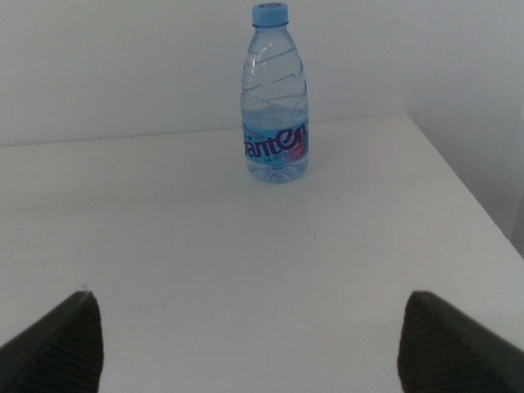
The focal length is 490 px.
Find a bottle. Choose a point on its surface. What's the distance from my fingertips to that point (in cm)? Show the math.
Where the fingertips would meet: at (252, 327), depth ~ 11.9 cm
Bottle: at (274, 86), depth ~ 44.6 cm
Forward = object depth - fingertip depth = 44.6 - 11.9 = 32.7 cm
Right of the fingertips ~ 3.8 cm
Down from the fingertips ~ -13.0 cm
Straight-line distance = sqrt(forward**2 + right**2 + down**2) = sqrt(32.7**2 + 3.8**2 + (-13.0)**2) = 35.4 cm
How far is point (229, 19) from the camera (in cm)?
56.3
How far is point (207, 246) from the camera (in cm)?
41.9
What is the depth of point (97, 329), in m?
0.12
